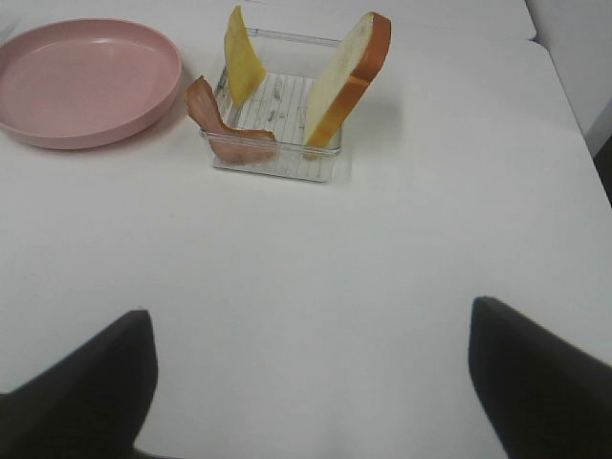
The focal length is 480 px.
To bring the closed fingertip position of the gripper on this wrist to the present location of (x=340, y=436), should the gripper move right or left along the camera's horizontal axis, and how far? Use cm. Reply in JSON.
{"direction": "right", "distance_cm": 2.3}

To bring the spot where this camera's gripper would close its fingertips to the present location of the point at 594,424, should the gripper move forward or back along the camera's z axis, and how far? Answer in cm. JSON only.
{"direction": "back", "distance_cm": 4.7}

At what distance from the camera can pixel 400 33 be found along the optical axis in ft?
2.151

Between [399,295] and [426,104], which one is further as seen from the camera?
[426,104]

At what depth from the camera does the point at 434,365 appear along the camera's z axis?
0.363 meters

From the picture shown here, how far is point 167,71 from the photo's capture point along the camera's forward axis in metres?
0.548

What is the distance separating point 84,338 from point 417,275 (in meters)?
0.268

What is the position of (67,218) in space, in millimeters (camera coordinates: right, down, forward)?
(-210, 5, 425)

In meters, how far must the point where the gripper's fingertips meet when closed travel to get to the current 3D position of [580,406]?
0.061

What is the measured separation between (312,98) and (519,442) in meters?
0.463

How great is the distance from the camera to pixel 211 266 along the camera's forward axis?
40.4 cm

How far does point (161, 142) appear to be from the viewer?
1.618 feet

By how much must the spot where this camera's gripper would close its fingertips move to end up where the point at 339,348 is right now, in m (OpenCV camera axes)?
(0.026, 0.073, 0.245)

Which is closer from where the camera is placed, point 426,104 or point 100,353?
point 100,353

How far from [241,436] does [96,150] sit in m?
0.311

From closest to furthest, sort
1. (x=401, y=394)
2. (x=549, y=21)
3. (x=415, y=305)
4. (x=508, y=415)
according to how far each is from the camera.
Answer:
(x=508, y=415) < (x=401, y=394) < (x=415, y=305) < (x=549, y=21)

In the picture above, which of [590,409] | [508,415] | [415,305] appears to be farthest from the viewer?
[415,305]

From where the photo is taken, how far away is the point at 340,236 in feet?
1.421

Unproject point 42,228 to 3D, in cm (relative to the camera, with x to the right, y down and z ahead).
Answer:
(-22.7, 1.3, 41.6)

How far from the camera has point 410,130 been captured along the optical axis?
20.95 inches

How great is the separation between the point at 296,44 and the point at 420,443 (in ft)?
1.404

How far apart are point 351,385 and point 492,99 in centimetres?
39.6

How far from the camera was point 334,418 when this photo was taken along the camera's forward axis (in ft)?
1.094

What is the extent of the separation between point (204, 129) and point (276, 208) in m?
0.099

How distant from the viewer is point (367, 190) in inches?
18.57

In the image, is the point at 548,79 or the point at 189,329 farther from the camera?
the point at 548,79

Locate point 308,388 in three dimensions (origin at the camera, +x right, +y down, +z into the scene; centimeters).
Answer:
(0.2, 12.7, 34.5)
